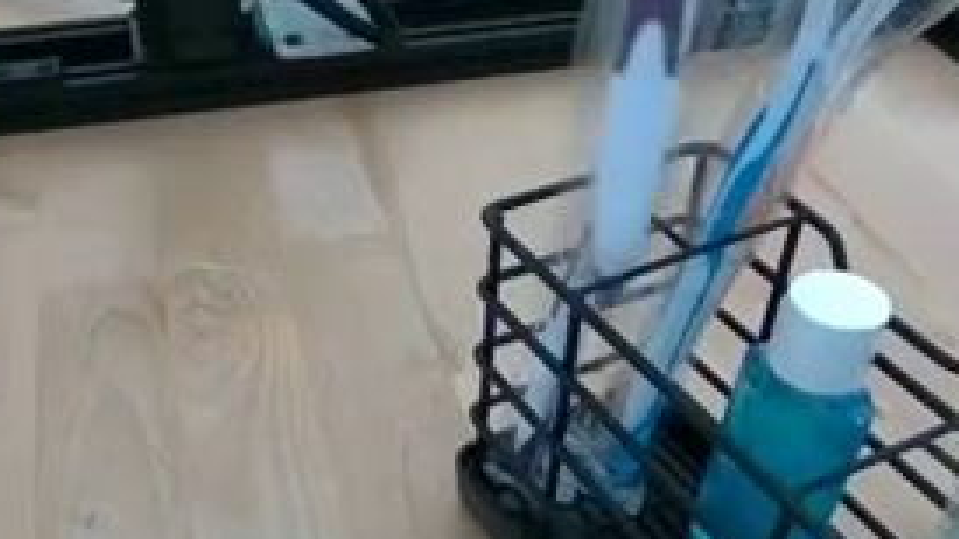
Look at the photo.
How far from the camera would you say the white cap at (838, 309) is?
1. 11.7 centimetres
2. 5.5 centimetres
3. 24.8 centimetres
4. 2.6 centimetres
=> 3.
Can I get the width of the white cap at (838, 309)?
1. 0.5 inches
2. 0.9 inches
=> 2.
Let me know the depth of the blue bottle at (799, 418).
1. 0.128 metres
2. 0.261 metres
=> 2.
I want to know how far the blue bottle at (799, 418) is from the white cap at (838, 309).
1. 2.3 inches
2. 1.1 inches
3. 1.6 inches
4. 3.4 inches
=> 2.
